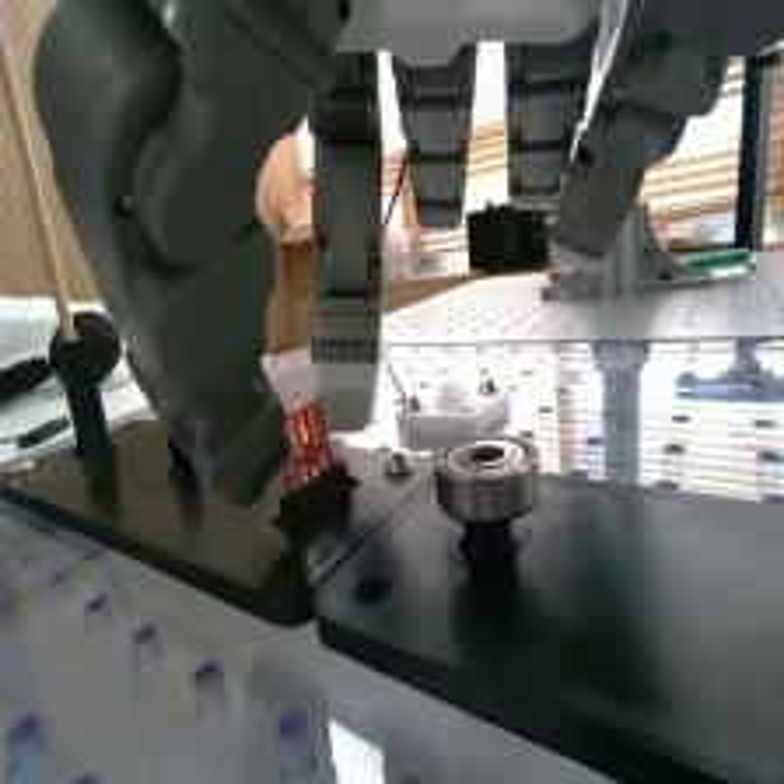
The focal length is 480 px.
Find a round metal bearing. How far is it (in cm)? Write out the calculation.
Pixel: (495, 477)
Opposite edges: (439, 481), (537, 481)
Span in the image = 537 - 439 = 98 px
True span ~ 2.1 cm
Depth = focal length * true span / span in the image = 480 * 2.1 / 98 = 10.3 cm
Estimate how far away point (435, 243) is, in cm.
298.7
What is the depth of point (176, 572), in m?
0.131
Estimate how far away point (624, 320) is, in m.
0.341
